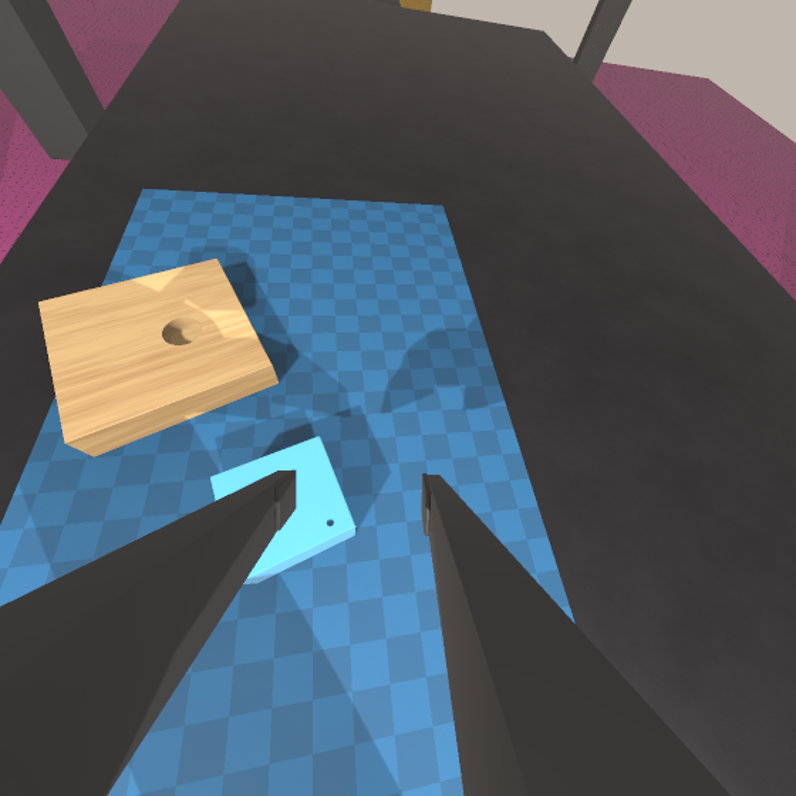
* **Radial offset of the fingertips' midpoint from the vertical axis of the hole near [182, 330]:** 0.20 meters
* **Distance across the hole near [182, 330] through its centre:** 0.03 meters
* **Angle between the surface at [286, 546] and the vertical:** 90 deg
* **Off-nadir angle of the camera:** 30 deg
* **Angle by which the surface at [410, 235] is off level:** 0 deg
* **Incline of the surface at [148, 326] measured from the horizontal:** 0 deg
